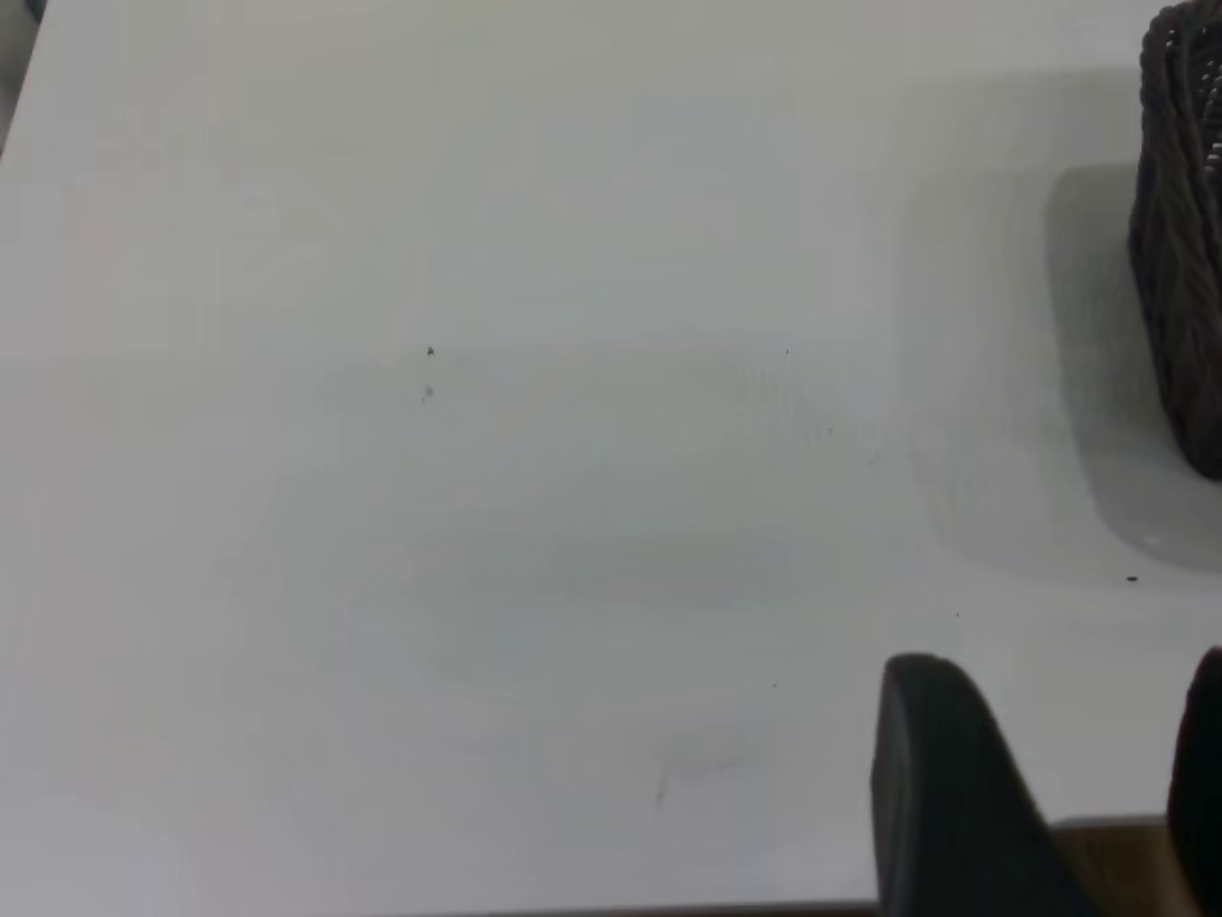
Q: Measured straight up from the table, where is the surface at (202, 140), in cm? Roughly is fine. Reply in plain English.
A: Measured up from the table, the surface at (202, 140) is at 0 cm.
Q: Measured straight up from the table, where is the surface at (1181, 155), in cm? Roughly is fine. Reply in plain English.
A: Measured up from the table, the surface at (1181, 155) is at 9 cm.
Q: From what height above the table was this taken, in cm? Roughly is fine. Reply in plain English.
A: The camera is 43 cm above the table.
